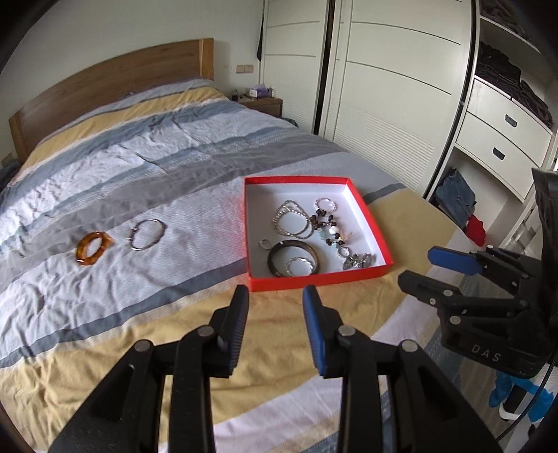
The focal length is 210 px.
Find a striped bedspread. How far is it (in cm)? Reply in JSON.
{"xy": [169, 153], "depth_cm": 54.7}
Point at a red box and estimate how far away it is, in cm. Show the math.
Pixel: (258, 211)
Edges: (244, 235), (376, 223)
Apparent span = sqrt((376 - 244)^2 + (235 - 223)^2) = 133 px
Actual span: about 21.7 cm
Distance = focal length * actual span / apparent span = 210 * 21.7 / 133 = 34.3 cm
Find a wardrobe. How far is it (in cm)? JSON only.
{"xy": [380, 77], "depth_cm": 84.9}
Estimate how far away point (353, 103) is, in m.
1.099
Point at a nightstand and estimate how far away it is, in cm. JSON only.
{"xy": [272, 106], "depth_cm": 158.1}
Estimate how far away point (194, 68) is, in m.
1.246
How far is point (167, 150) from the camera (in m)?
0.564
